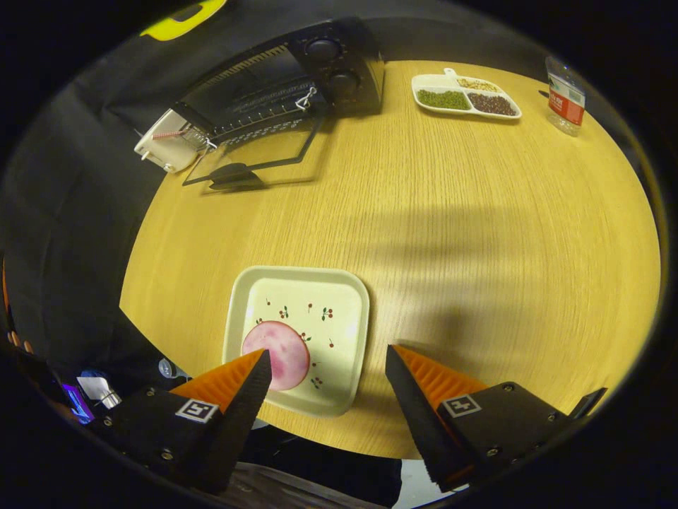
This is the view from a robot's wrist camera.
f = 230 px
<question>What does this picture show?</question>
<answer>It shows a gripper's view of a wooden table with a patterned tray holding a round pink item, near an open toaster oven.</answer>
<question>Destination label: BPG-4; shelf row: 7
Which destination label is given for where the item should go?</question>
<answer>The destination label is BPG-4.</answer>
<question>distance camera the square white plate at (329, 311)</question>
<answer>19.3 centimeters</answer>
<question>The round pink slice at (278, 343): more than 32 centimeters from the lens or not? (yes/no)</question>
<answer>no</answer>
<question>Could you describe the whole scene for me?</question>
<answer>A light wooden table holds a cream tray with a cherry pattern and a round pink item on it, with two black and orange gripper fingers in front. Toward the back are a black toaster oven with its door open, a white divided dish with small foods in it, and a clear bottle with a red and white label. The surroundings are mostly dark.</answer>
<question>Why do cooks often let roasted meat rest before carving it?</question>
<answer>So it keeps more juice</answer>
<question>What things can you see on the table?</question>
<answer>There is a black toaster oven, a cream tray with a round pink item, a white divided dish and a clear bottle.</answer>
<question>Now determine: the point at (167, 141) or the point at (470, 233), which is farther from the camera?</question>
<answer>the point at (167, 141)</answer>
